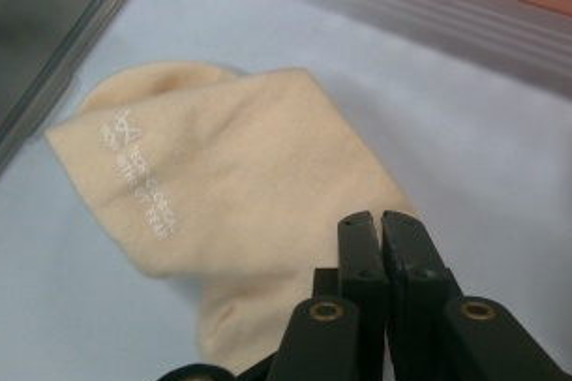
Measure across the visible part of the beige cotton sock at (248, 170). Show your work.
True size ≈ 7.2 cm
Opposite edges: (132, 259), (332, 107)
Size in pixels = √((332 - 132)² + (259 - 107)²) = 251 px
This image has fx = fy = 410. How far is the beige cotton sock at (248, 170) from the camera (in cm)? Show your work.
Distance from the camera = focal length · true size / size in pixels = 410 · 7.2 / 251 = 11.8 cm
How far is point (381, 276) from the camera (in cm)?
7.8
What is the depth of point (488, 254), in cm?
13.1
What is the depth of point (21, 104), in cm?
21.5
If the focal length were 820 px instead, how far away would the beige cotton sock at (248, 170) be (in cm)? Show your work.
Distance from the camera = focal length · true size / size in pixels = 820 · 7.2 / 251 = 23.5 cm
